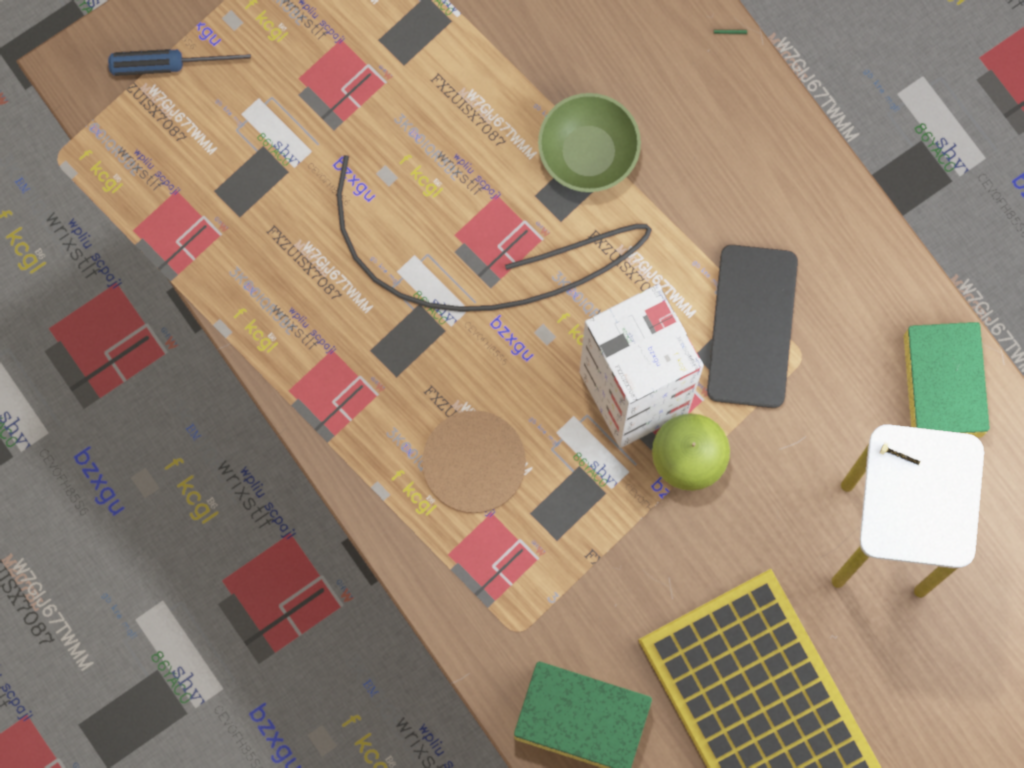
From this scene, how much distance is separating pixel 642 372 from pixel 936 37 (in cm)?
135.5

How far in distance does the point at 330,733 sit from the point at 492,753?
0.192m

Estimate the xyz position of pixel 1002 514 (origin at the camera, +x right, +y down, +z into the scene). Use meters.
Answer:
(0.426, 0.113, 2.434)

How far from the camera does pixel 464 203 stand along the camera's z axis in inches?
97.98

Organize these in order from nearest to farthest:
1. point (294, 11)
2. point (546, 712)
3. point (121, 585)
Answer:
point (546, 712)
point (294, 11)
point (121, 585)

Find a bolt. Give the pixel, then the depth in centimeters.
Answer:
[899, 454], 219.8 centimeters

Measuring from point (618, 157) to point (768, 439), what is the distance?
0.284 m

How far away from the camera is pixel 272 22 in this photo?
252.2cm

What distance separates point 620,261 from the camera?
8.115 ft

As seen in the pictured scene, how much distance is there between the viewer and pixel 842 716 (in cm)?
238.7

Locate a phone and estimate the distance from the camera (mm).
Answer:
[752, 326], 2458 mm

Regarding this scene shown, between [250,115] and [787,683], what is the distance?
692 millimetres

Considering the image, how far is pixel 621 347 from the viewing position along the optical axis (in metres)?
2.248

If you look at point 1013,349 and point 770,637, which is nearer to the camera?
point 770,637

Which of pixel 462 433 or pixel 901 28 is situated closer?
pixel 462 433

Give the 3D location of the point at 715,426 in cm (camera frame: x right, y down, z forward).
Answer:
(17.4, 3.6, 239.9)

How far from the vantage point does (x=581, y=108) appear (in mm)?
2488

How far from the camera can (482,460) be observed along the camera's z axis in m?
2.440

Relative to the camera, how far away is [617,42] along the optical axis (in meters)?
2.518
